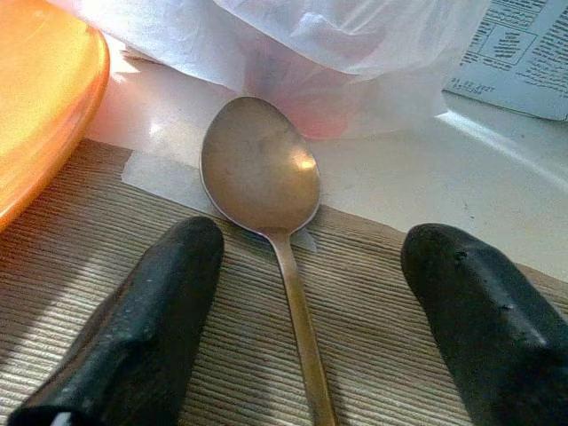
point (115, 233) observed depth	0.103 m
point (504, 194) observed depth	0.152 m
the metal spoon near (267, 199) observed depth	0.117 m
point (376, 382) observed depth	0.088 m
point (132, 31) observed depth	0.105 m
